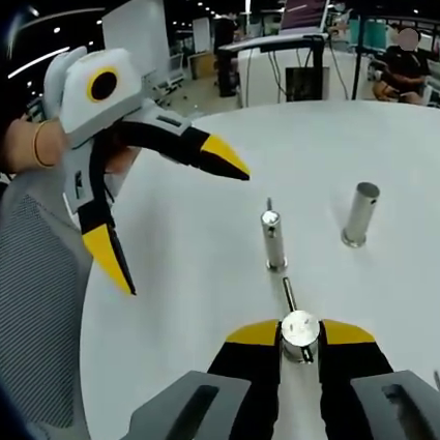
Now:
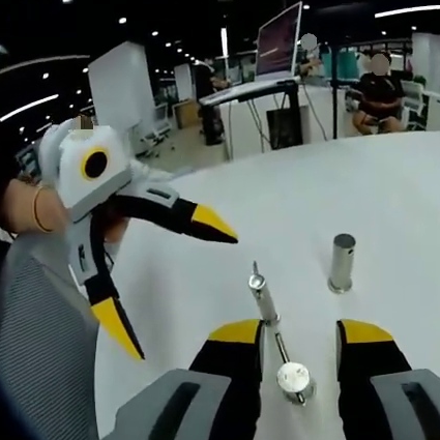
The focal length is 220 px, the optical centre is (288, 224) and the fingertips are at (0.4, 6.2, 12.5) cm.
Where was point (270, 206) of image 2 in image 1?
[286, 152]
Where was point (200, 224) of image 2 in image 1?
[210, 154]
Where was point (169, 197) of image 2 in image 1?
[179, 125]
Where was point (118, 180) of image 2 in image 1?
[126, 105]
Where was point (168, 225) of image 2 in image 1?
[175, 155]
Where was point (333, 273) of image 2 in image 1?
[350, 224]
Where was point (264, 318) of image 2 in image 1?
[271, 262]
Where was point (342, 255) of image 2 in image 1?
[363, 204]
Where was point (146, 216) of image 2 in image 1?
[153, 146]
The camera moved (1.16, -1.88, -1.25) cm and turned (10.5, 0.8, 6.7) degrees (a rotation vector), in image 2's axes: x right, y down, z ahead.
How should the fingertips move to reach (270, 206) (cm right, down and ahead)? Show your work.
Same point in image 1: (286, 152)
Lens distortion: too large to triangulate
Estimated depth ≈ 35.2 cm
Right of the camera = (x - centre x) × depth / focal length = (270 - 288) × 35.2 / 220 = -2.9 cm
Down from the camera = (y - centre y) × depth / focal length = (206 - 224) × 35.2 / 220 = -2.9 cm
From the fingertips = (right, down, depth) - fingertips = (-2.9, -2.9, 35.2) - (0.4, 6.2, 12.5) = (-3.3, -9.1, 22.7) cm
Between the fingers? no
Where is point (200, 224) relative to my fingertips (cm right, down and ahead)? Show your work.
Same point in image 1: (210, 154)
Lens distortion: too large to triangulate
Estimated depth ≈ 18.1 cm
Right of the camera ≈ -7.7 cm
Down from the camera ≈ 0.0 cm
From the fingertips = (right, down, depth) - fingertips = (-7.7, 0.0, 18.1) - (0.4, 6.2, 12.5) = (-8.1, -6.2, 5.6) cm
Between the fingers? no
